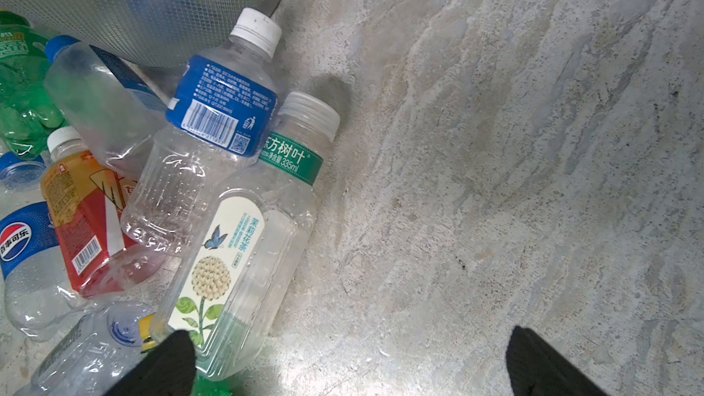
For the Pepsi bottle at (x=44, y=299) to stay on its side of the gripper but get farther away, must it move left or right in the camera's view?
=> left
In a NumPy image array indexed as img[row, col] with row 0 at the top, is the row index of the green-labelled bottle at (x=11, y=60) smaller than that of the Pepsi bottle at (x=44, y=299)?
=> yes
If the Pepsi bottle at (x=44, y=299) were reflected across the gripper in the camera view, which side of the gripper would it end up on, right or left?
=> right
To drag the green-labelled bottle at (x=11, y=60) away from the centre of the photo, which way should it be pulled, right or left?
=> left
